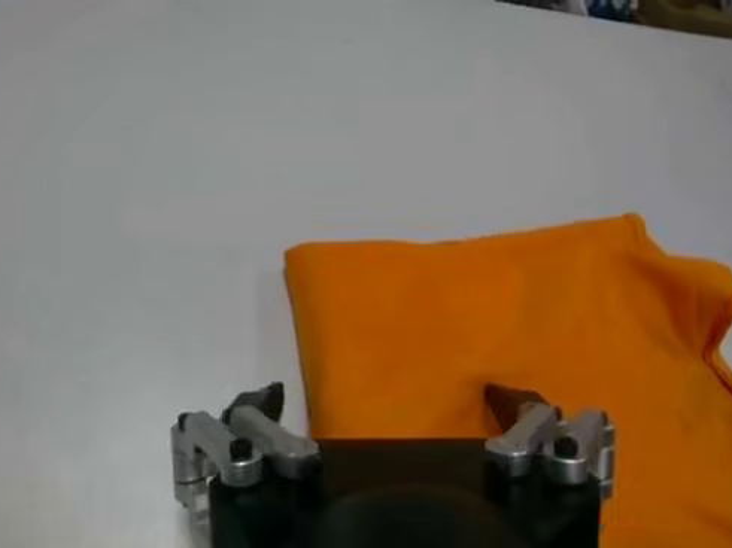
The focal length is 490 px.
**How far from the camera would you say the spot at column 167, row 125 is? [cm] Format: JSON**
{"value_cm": 29.0}

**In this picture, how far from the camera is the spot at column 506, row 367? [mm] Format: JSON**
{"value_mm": 270}

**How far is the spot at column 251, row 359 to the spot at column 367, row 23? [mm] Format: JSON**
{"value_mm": 324}

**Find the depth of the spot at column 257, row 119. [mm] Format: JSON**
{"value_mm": 313}

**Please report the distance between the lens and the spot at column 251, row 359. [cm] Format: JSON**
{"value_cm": 22.4}

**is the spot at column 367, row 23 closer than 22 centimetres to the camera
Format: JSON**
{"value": false}

